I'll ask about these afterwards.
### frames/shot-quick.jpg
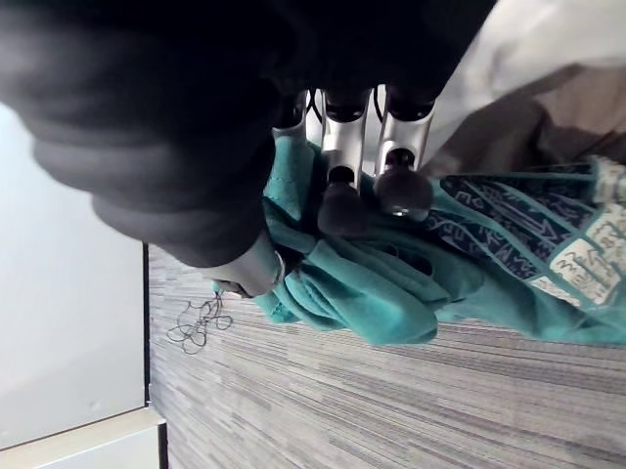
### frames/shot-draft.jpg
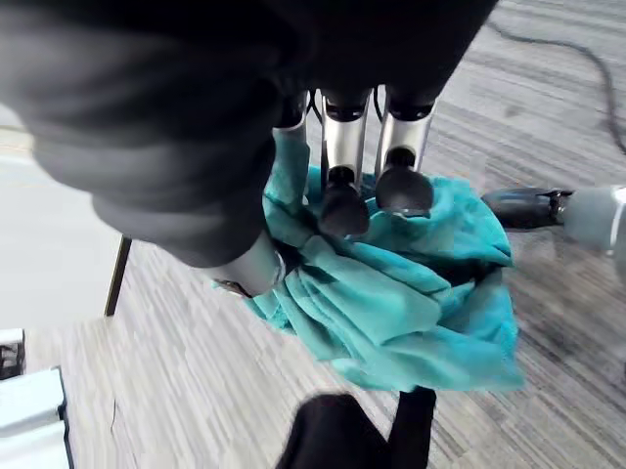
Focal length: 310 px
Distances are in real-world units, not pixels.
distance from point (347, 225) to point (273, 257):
2.8 cm
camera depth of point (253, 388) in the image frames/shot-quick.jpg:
106.4 cm
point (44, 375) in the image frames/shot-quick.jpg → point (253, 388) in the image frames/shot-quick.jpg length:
135.4 cm
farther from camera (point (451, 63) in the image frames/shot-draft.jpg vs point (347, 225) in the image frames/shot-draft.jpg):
point (347, 225) in the image frames/shot-draft.jpg
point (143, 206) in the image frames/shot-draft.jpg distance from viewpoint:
6.5 cm
